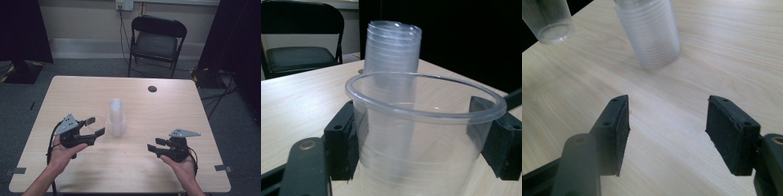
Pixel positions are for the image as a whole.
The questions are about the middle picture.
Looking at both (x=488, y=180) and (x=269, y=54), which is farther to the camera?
(x=269, y=54)

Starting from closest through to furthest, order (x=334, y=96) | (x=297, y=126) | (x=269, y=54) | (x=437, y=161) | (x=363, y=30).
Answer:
1. (x=437, y=161)
2. (x=297, y=126)
3. (x=334, y=96)
4. (x=269, y=54)
5. (x=363, y=30)

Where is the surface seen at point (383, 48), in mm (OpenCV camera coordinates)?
(-6, -43, 153)

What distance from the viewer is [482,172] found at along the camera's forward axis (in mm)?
256

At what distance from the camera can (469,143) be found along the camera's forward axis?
64mm

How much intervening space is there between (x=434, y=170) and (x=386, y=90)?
65 millimetres

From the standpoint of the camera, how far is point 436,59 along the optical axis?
107.9cm

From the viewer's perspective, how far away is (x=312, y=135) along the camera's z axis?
28.7 centimetres

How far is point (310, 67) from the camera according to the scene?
1076 millimetres

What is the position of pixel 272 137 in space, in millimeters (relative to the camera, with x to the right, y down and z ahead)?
(-179, 60, 274)

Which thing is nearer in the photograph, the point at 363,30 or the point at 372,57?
the point at 372,57

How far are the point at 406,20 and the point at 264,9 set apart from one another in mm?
777

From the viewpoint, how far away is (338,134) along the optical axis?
70mm

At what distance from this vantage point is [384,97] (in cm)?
11.9

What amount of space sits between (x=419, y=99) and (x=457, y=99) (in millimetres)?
31

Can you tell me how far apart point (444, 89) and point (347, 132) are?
74 millimetres

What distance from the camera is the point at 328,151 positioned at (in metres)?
0.072
